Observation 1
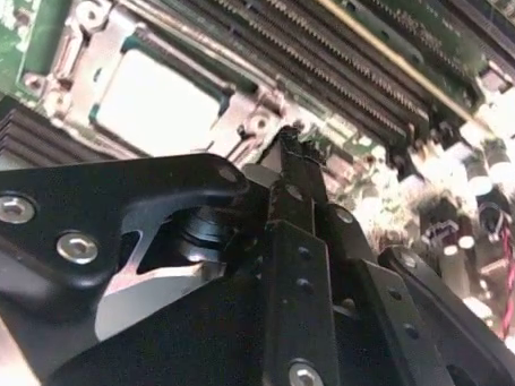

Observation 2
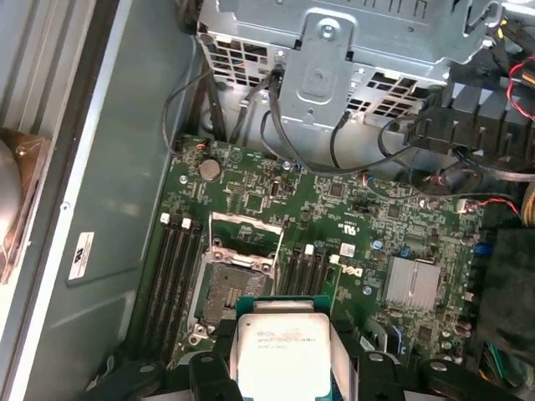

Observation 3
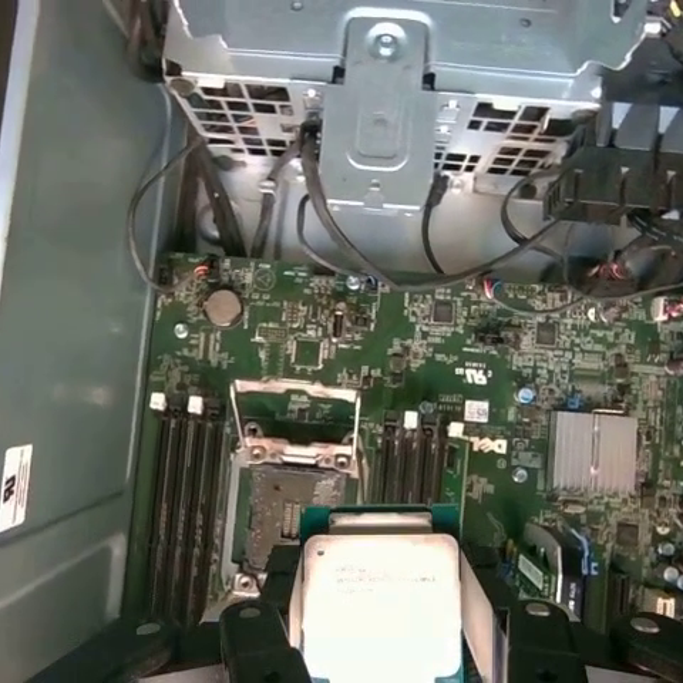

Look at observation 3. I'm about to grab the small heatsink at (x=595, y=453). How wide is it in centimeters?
4.7 centimeters
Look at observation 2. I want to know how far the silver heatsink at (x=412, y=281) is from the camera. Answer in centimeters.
30.2 centimeters
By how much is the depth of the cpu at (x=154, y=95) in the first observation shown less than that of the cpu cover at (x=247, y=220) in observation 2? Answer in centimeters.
15.0 centimeters
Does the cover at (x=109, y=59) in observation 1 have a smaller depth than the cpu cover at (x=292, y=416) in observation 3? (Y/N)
Y
